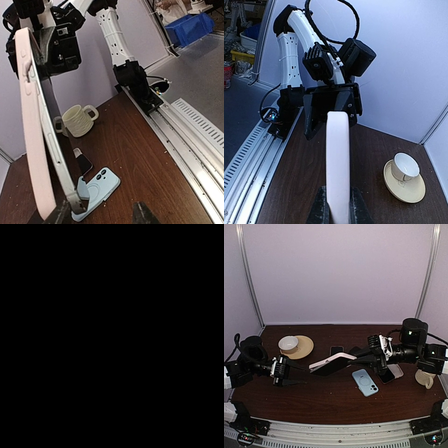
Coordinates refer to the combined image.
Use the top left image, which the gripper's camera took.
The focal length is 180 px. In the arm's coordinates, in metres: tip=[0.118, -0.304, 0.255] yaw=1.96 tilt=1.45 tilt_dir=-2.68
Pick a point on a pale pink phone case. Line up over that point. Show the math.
Pale pink phone case: pixel (34, 139)
Where the gripper would land: (102, 210)
Error right in the picture ≈ -0.015 m
Error up in the picture ≈ 0.026 m
Picture right, in the arm's axes = (cos(yaw), sin(yaw)) = (cos(1.96), sin(1.96)) = (-0.379, 0.925)
Picture up, in the arm's axes = (-sin(yaw), cos(yaw)) = (-0.925, -0.379)
Move = error right * picture right + error up * picture up = -0.015 * (-0.379, 0.925) + 0.026 * (-0.925, -0.379) = (-0.018, -0.024) m
Target = tip + move = (0.118, -0.304) + (-0.018, -0.024) = (0.100, -0.328) m
Distance to move = sqrt((-0.018)^2 + (-0.024)^2) = 0.030 m
Lined up to begin with (within 0.02 m)? 0.030 >= 0.02, so no
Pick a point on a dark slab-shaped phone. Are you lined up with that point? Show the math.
Dark slab-shaped phone: pixel (48, 99)
Where the gripper would land: (102, 210)
Error right in the picture ≈ -0.006 m
Error up in the picture ≈ 0.054 m
Picture right, in the arm's axes = (cos(yaw), sin(yaw)) = (cos(1.96), sin(1.96)) = (-0.379, 0.925)
Picture up, in the arm's axes = (-sin(yaw), cos(yaw)) = (-0.925, -0.379)
Move = error right * picture right + error up * picture up = -0.006 * (-0.379, 0.925) + 0.054 * (-0.925, -0.379) = (-0.048, -0.026) m
Target = tip + move = (0.118, -0.304) + (-0.048, -0.026) = (0.070, -0.330) m
Distance to move = sqrt((-0.048)^2 + (-0.026)^2) = 0.055 m
Lined up (within 0.02 m)? 0.055 >= 0.02, so no
